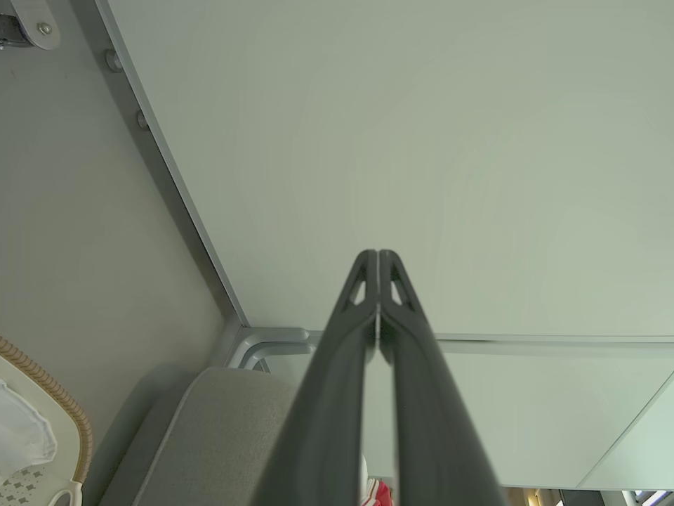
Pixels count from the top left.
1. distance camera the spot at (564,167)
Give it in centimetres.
50.3 cm.
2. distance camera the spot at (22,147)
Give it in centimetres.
46.3 cm.
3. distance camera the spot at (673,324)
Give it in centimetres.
65.9 cm.
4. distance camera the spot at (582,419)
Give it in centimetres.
92.3 cm.
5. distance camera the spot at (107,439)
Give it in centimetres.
59.2 cm.
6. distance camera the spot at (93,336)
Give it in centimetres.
57.4 cm.
